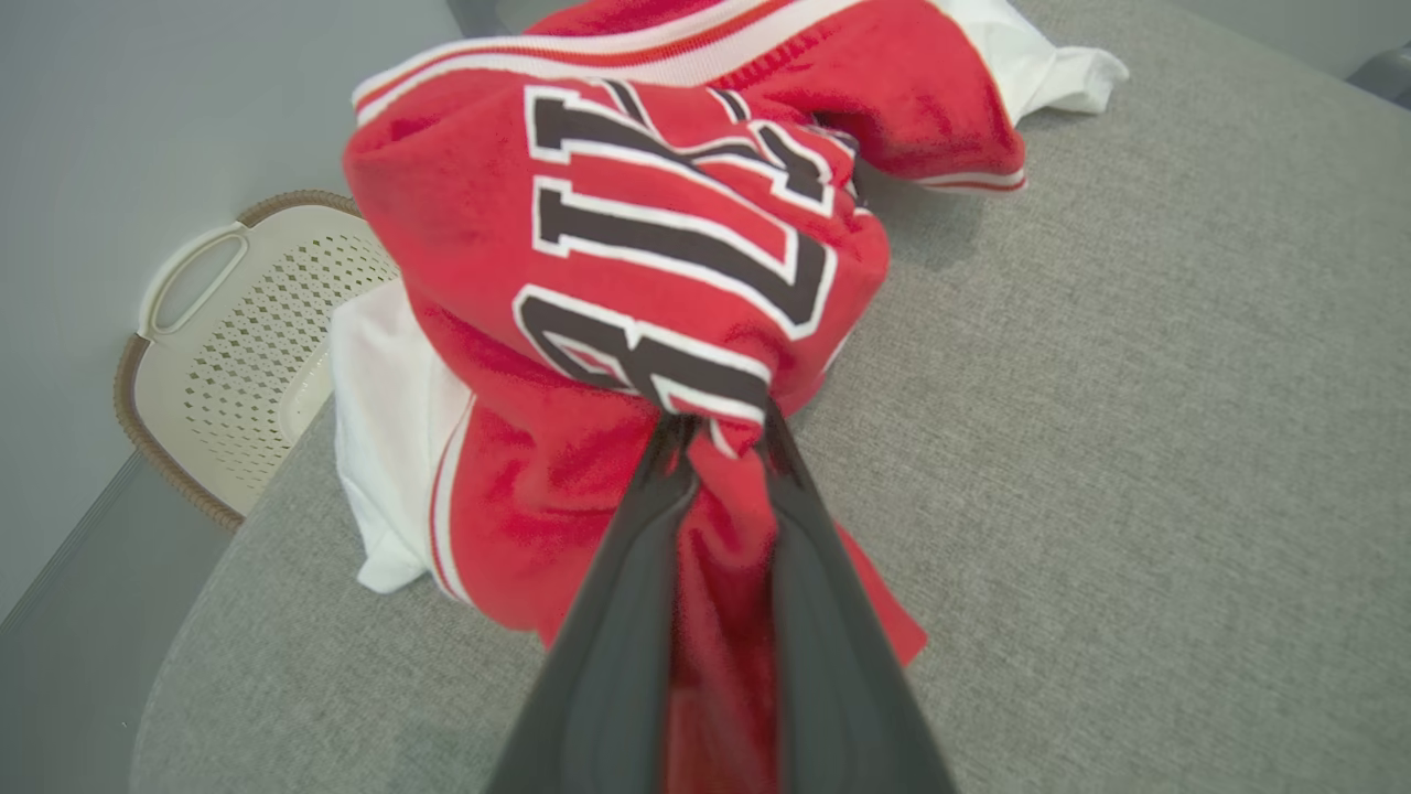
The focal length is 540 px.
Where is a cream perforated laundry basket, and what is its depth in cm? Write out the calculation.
Position in the image: (236, 352)
Opposite edges: (153, 465), (339, 194)
Size in the image = sqrt((339 - 153)**2 + (465 - 194)**2) = 329 px
Actual size ~ 27.1 cm
Depth = focal length * actual size / size in the image = 540 * 27.1 / 329 = 44.5 cm
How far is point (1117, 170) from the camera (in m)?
0.185
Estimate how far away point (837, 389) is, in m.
0.162
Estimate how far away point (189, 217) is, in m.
0.408
